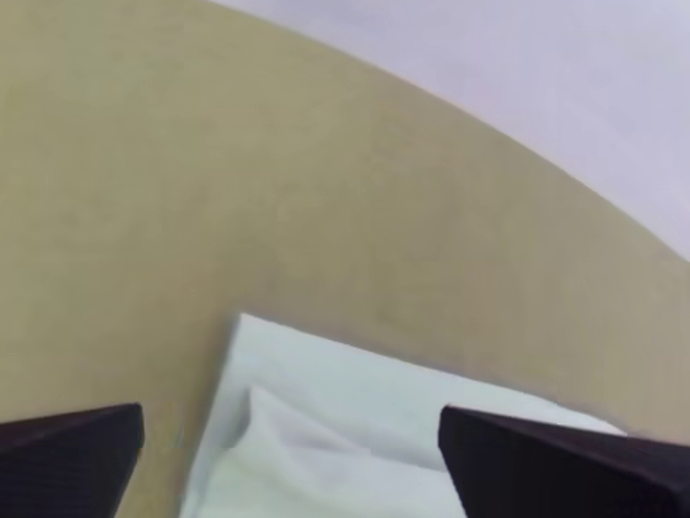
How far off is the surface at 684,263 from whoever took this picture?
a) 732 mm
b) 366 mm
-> b
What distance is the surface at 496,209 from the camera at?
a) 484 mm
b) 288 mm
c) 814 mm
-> b
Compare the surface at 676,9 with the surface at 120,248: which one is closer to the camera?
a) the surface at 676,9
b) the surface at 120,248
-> b
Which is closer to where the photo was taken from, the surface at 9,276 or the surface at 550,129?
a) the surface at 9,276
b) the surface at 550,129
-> a
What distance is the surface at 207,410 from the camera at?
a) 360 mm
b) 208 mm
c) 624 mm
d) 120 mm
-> b
